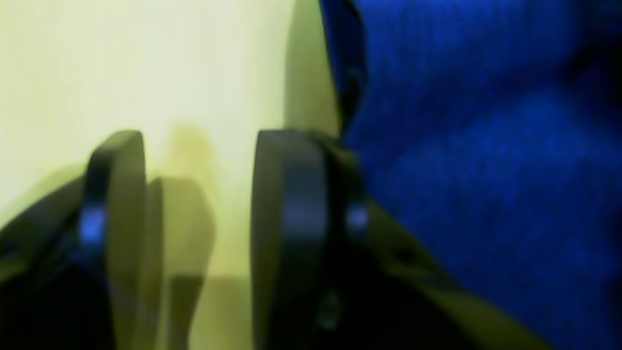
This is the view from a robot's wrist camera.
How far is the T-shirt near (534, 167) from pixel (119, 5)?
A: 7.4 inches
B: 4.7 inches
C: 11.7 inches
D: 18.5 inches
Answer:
B
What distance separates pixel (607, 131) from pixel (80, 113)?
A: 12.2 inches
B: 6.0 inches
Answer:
B
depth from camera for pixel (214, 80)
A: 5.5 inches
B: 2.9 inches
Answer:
A
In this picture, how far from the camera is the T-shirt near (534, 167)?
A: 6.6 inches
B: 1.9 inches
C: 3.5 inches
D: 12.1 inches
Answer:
A
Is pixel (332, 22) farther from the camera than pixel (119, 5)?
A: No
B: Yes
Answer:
B
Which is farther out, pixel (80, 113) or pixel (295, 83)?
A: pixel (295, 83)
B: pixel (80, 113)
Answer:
A
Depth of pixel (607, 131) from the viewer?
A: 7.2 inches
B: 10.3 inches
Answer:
A
